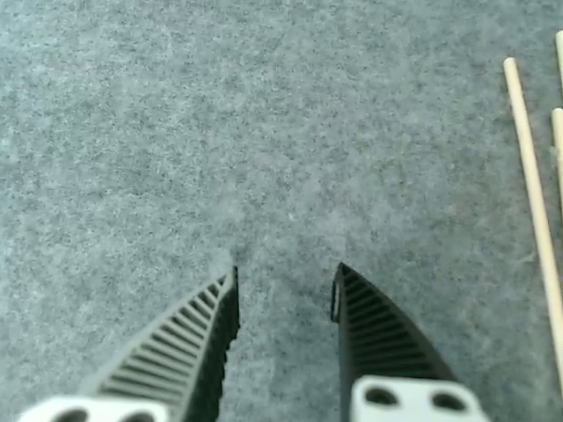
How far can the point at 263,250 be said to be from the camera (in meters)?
0.18

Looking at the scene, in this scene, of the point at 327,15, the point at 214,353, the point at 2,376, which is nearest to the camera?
the point at 214,353

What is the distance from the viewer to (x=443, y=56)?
0.710ft

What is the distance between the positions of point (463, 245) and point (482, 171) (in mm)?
40

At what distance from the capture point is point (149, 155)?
200mm

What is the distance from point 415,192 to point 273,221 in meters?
0.07

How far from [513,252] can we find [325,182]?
0.299 feet

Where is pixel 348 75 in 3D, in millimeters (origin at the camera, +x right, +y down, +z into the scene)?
(37, -73, 213)

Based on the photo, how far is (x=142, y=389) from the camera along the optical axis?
0.270 ft

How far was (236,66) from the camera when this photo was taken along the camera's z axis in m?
0.22

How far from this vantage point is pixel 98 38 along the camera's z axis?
0.22 m

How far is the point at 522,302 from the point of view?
0.575 ft

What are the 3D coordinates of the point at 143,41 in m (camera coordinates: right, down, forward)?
(-0.076, -0.094, 0.222)

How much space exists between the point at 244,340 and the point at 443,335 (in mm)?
86

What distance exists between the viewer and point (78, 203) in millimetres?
192

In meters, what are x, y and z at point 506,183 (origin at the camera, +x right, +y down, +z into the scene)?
(0.109, -0.014, 0.193)

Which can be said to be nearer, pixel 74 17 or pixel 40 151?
pixel 40 151

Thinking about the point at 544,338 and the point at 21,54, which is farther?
the point at 21,54

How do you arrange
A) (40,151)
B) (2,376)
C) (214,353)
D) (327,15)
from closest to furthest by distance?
1. (214,353)
2. (2,376)
3. (40,151)
4. (327,15)

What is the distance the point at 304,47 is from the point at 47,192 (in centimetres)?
15.3

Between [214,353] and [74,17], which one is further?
[74,17]

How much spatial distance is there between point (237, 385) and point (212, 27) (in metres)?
0.19

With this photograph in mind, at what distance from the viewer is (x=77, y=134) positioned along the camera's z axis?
0.668ft
